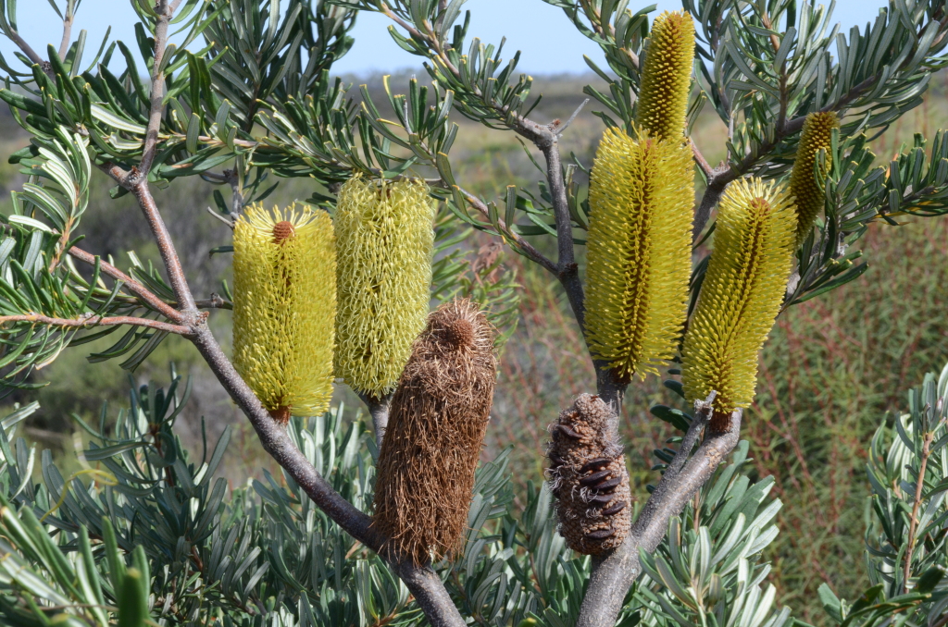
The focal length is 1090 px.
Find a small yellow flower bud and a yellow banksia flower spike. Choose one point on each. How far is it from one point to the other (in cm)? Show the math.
Small yellow flower bud: at (667, 76), depth ≈ 69.9 cm
Yellow banksia flower spike: at (739, 296), depth ≈ 68.2 cm
Difference across the image ≈ 14.8 cm
Depth difference = 69.9 - 68.2 = 1.7 cm
Distance = sqrt(difference across the image^2 + depth difference^2) = sqrt(14.8^2 + 1.7^2) = 14.9 cm
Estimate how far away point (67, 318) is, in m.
0.650
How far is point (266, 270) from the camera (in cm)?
68.5
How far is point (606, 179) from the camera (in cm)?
67.7
